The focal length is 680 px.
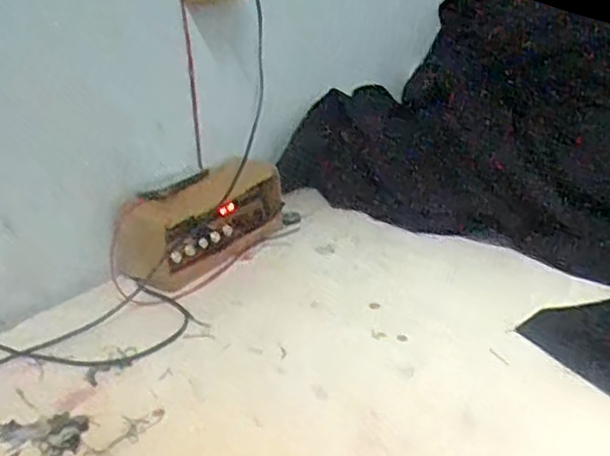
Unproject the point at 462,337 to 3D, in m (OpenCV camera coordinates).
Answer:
(0.134, 0.093, 0.580)

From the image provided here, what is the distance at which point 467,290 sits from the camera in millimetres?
651

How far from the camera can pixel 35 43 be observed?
496 mm

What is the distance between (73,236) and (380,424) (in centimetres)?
36.7

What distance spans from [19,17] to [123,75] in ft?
0.601

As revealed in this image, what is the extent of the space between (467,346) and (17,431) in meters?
0.357

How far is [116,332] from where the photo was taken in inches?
24.51

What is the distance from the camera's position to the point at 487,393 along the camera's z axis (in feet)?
1.695

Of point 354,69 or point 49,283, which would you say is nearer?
point 49,283

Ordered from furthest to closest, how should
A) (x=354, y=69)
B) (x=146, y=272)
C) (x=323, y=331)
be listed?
(x=354, y=69) > (x=146, y=272) > (x=323, y=331)

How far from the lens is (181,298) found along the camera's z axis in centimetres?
66.7

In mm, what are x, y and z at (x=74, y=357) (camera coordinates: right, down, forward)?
(-197, 110, 592)

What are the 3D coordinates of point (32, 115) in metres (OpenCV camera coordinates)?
(-0.208, -0.086, 0.523)

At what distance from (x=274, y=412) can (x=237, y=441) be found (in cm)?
3.9

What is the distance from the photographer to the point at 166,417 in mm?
523

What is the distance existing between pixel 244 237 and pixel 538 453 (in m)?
0.397

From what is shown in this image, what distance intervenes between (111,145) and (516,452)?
1.491 feet

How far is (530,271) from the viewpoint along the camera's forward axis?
2.221 ft

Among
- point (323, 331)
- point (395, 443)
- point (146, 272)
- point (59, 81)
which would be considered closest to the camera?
point (395, 443)

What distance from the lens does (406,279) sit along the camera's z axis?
2.228 feet

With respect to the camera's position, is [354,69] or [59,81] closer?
[59,81]

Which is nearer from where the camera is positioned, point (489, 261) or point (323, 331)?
point (323, 331)

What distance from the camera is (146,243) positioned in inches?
26.21
